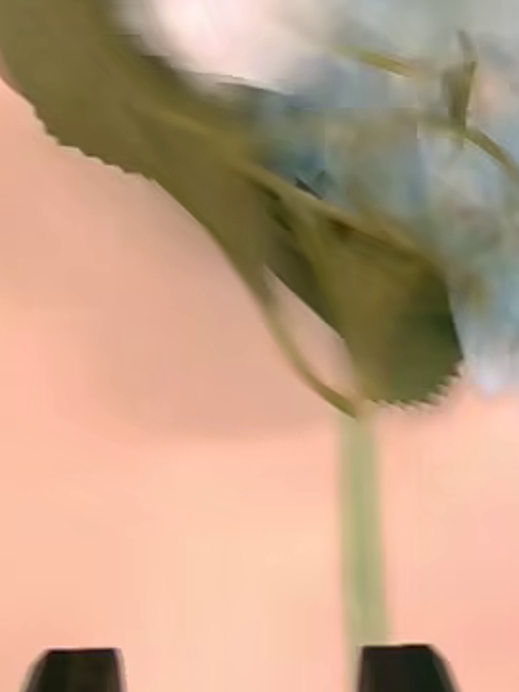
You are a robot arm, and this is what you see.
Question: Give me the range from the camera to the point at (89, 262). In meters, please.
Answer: approx. 0.203 m

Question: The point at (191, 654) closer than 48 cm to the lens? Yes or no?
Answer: yes

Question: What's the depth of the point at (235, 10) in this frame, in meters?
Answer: approx. 0.193 m

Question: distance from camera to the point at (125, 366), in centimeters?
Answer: approx. 20.9 cm

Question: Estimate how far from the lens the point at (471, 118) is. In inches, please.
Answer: approx. 7.7 in

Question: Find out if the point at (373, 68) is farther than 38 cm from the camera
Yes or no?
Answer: no

